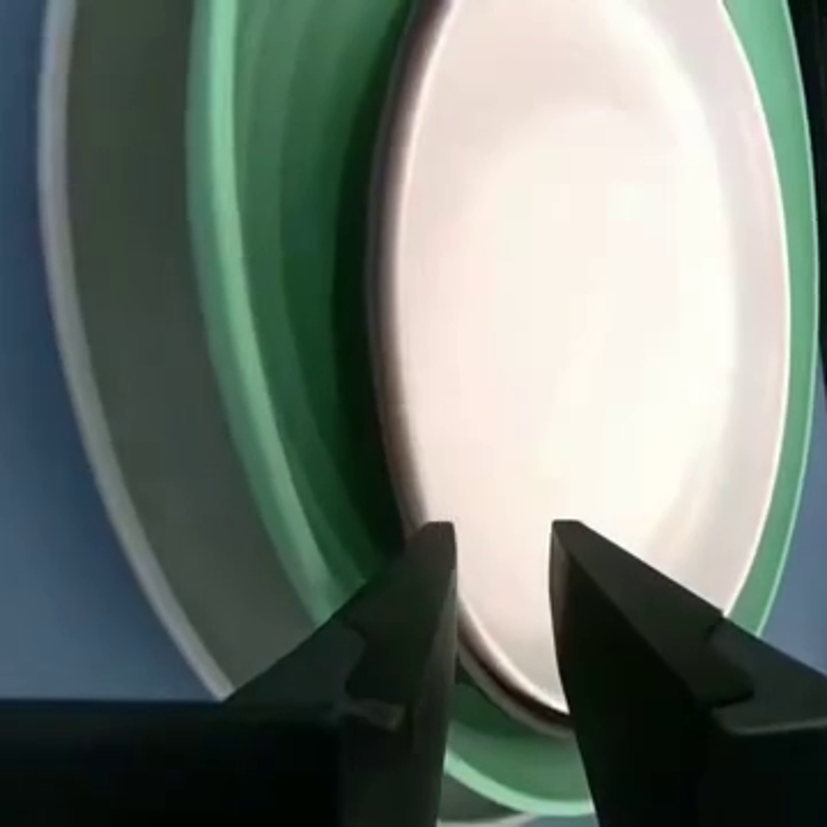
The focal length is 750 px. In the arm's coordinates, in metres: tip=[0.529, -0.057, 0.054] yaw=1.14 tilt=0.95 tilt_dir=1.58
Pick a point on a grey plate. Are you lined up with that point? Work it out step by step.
Grey plate: pixel (102, 345)
Going straight down, the gripper lands at: (374, 535)
Offset right in the picture ≈ -0.040 m
Offset up in the picture ≈ 0.030 m
Picture right, in the arm's axes = (cos(yaw), sin(yaw)) = (cos(1.14), sin(1.14)) = (0.418, 0.909)
Picture up, in the arm's axes = (-sin(yaw), cos(yaw)) = (-0.909, 0.418)
Move = offset right · picture right + offset up · picture up = -0.040 · (0.418, 0.909) + 0.030 · (-0.909, 0.418) = (-0.044, -0.024) m
Goal = tip + move = (0.529, -0.057) + (-0.044, -0.024) = (0.485, -0.081) m
Distance to move = √((-0.044)² + (-0.024)²) = 0.050 m
Lined up (within 0.02 m)? 0.050 ≥ 0.02, so no
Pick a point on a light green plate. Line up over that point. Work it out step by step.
Light green plate: pixel (290, 393)
Going straight down, the gripper lands at: (374, 535)
Offset right in the picture ≈ -0.017 m
Offset up in the picture ≈ 0.023 m
Picture right, in the arm's axes = (cos(yaw), sin(yaw)) = (cos(1.14), sin(1.14)) = (0.418, 0.909)
Picture up, in the arm's axes = (-sin(yaw), cos(yaw)) = (-0.909, 0.418)
Move = offset right · picture right + offset up · picture up = -0.017 · (0.418, 0.909) + 0.023 · (-0.909, 0.418) = (-0.028, -0.006) m
Goal = tip + move = (0.529, -0.057) + (-0.028, -0.006) = (0.501, -0.063) m
Distance to move = √((-0.028)² + (-0.006)²) = 0.029 m
Lined up already (within 0.02 m)? 0.029 ≥ 0.02, so no
